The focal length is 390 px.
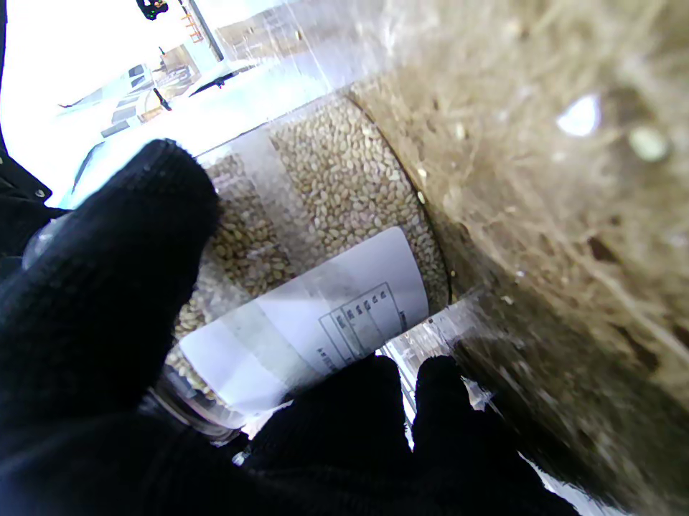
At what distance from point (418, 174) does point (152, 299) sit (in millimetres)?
65

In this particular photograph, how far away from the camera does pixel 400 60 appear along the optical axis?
0.08 metres

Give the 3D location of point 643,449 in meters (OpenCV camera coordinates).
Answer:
(0.048, 0.031, 0.061)

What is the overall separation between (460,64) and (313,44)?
0.09 metres

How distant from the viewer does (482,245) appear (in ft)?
0.27

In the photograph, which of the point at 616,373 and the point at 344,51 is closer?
the point at 616,373

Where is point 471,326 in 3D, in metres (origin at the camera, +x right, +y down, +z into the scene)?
(0.038, 0.021, 0.117)

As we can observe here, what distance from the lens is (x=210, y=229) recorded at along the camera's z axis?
82 mm

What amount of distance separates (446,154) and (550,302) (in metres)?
0.03

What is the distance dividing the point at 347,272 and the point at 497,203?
4.1 cm

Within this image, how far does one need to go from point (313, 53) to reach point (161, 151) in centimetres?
7.9

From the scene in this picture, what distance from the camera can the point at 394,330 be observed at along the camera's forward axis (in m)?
0.11

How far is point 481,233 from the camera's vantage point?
3.11 inches

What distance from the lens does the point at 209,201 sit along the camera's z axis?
8.1 cm

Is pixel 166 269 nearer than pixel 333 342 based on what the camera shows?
Yes

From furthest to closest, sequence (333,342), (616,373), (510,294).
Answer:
1. (333,342)
2. (510,294)
3. (616,373)

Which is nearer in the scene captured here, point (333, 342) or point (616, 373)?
point (616, 373)

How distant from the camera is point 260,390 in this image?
10.2 cm

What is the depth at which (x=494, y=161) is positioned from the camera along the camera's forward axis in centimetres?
6.2

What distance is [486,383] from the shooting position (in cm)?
13.1

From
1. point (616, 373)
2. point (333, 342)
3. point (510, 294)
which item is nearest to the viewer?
point (616, 373)

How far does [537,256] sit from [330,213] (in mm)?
49

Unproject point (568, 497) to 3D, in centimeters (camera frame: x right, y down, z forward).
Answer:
(6.4, 6.9, 11.0)
